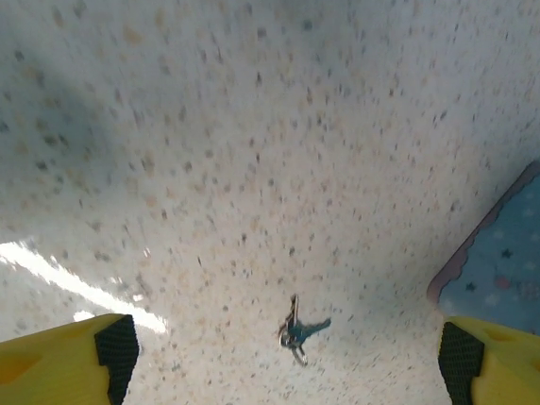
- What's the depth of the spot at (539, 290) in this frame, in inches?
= 8.0
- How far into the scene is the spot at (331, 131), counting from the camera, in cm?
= 15.7
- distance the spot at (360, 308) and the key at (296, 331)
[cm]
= 4.4
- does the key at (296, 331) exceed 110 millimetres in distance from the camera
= yes
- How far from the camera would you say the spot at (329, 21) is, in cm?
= 13.7
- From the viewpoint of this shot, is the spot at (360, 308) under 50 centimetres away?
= yes
